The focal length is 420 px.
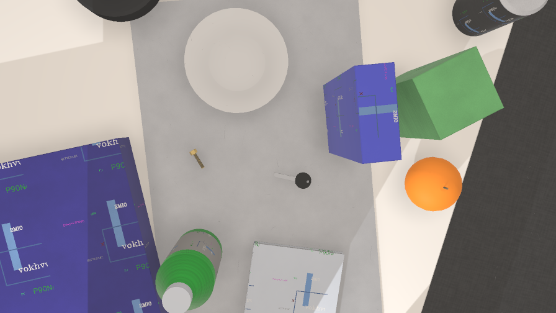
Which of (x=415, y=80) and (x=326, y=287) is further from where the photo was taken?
(x=326, y=287)

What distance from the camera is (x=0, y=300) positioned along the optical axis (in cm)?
54.9

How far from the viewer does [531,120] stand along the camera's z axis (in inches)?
57.61

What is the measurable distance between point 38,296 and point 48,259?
0.171ft

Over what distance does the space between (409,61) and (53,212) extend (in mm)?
533

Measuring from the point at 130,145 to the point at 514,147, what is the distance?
1.360 meters

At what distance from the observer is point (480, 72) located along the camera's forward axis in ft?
1.378

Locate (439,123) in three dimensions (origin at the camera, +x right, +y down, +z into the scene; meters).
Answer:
(0.162, -0.033, 0.421)

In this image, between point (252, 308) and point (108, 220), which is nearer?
point (108, 220)

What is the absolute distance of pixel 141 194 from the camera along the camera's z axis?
59.2cm

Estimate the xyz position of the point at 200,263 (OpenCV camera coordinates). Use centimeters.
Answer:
(-9.0, 12.4, 48.4)

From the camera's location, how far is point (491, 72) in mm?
618

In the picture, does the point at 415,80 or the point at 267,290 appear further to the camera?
the point at 267,290

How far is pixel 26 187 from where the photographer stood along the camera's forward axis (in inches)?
21.30

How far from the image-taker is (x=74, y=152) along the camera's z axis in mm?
541

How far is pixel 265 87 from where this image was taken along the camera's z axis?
588mm

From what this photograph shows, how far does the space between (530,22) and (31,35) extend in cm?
151.6
